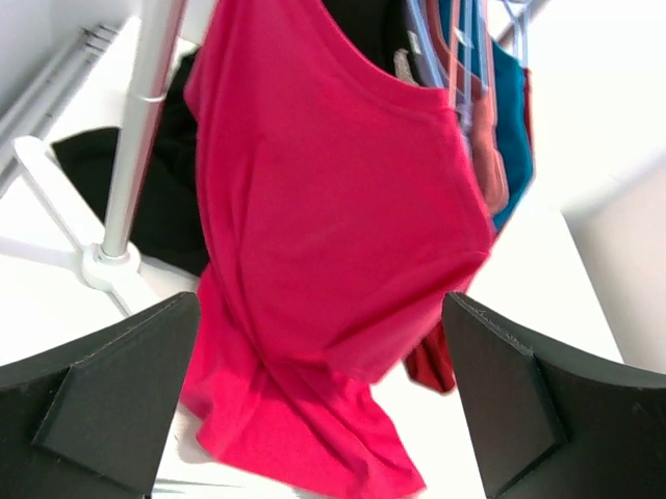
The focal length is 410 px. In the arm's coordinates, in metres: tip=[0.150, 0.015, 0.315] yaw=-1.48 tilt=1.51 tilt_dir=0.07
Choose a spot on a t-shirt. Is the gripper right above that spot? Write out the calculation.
T-shirt: pixel (346, 217)
Spot straight below the gripper: (182, 450)
Gap right in the image ≈ 0.077 m
Gap up in the image ≈ 0.167 m
Image right, in the arm's axes = (cos(yaw), sin(yaw)) = (cos(-1.48), sin(-1.48)) = (0.091, -0.996)
Image up, in the arm's axes = (-sin(yaw), cos(yaw)) = (0.996, 0.091)
Move = gap right × image right + gap up × image up = 0.077 × (0.091, -0.996) + 0.167 × (0.996, 0.091) = (0.173, -0.061) m
Target = tip + move = (0.150, 0.015) + (0.173, -0.061) = (0.323, -0.046) m
Distance to move = √(0.173² + (-0.061)²) = 0.183 m
Lined up (within 0.02 m)? 0.183 ≥ 0.02, so no
